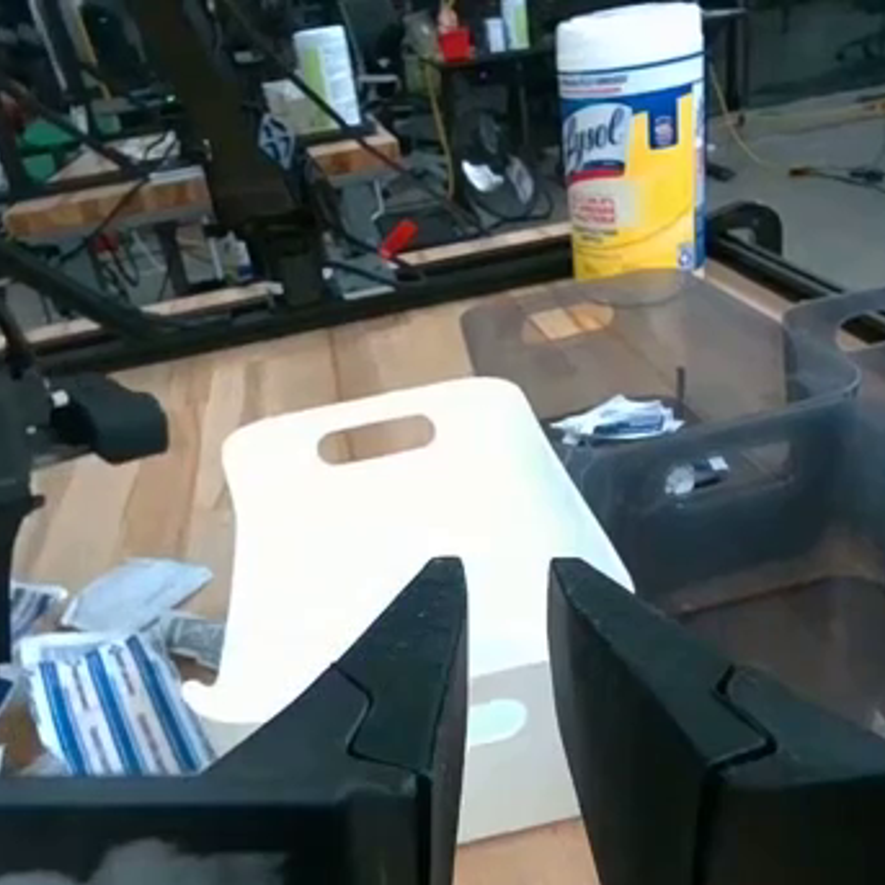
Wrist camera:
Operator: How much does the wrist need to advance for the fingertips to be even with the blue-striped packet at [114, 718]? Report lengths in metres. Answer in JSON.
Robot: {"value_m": 0.178}
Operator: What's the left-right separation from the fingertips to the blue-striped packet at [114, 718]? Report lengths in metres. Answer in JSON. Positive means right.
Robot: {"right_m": -0.143}
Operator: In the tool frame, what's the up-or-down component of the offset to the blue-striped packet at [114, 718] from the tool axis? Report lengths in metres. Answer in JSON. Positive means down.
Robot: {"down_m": 0.157}
